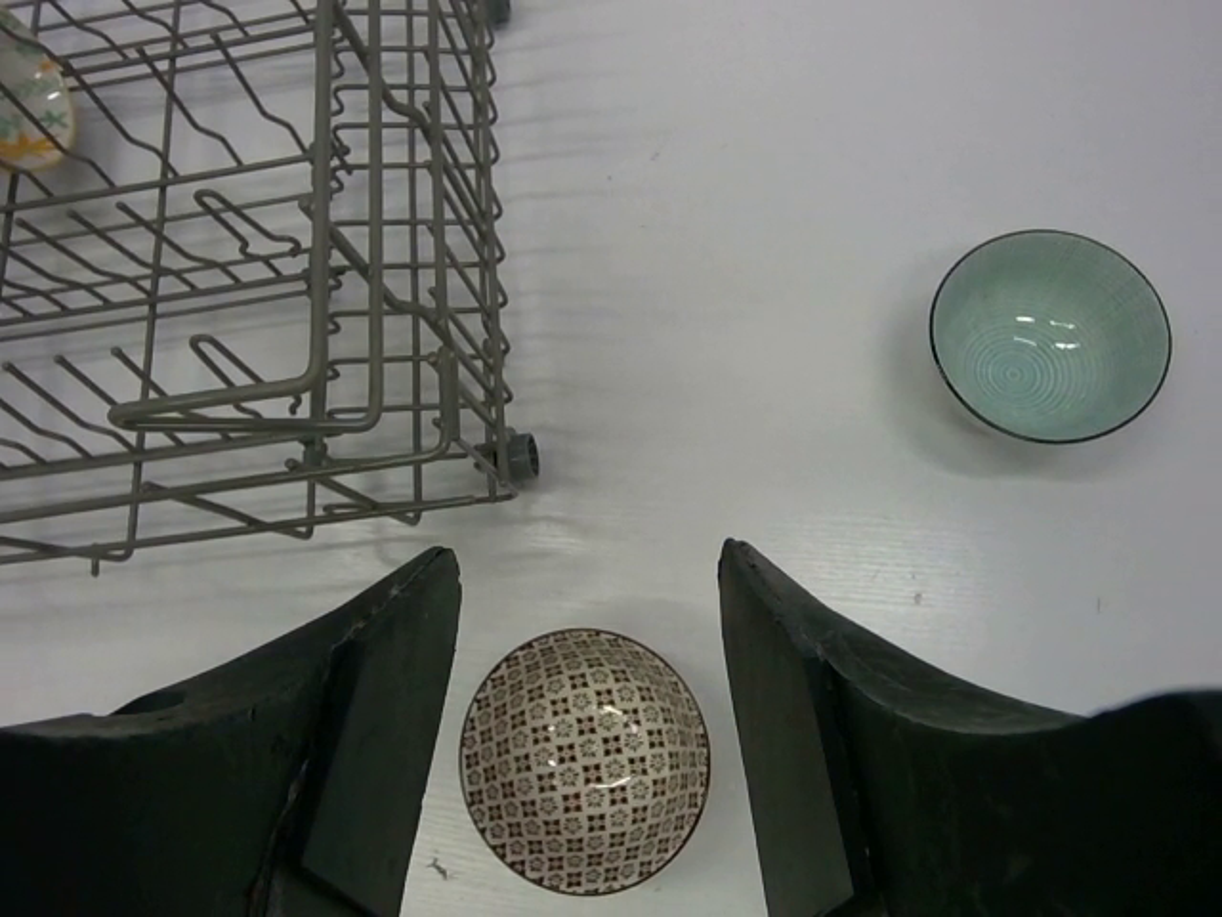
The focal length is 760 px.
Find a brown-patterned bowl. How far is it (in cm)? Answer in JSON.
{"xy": [583, 768], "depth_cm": 38.0}
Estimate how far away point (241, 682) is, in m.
0.081
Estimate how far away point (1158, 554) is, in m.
0.390
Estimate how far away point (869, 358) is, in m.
0.434
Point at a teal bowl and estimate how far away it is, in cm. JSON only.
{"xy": [1051, 333], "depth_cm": 40.0}
